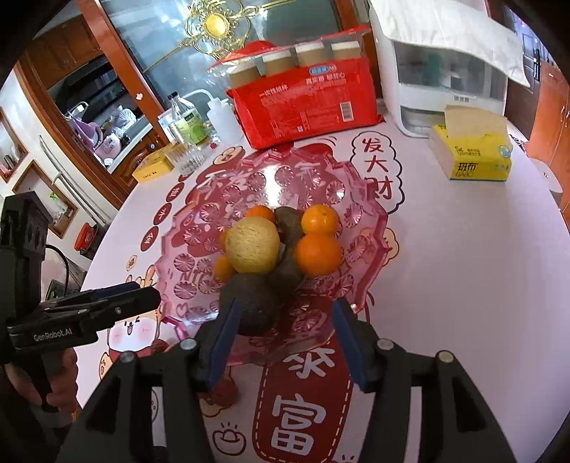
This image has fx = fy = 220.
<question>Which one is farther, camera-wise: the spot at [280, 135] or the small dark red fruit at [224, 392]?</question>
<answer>The farther one is the spot at [280, 135].</answer>
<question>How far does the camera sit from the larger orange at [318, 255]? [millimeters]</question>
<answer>About 200 millimeters from the camera.</answer>
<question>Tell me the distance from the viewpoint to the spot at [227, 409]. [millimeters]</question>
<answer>191 millimeters, roughly.</answer>
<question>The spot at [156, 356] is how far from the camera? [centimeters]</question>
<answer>Somewhere near 7.0 centimeters.</answer>
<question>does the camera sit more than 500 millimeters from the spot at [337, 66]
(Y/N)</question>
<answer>N</answer>
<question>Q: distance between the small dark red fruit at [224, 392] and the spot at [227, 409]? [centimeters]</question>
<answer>I'd say 3.5 centimeters.</answer>
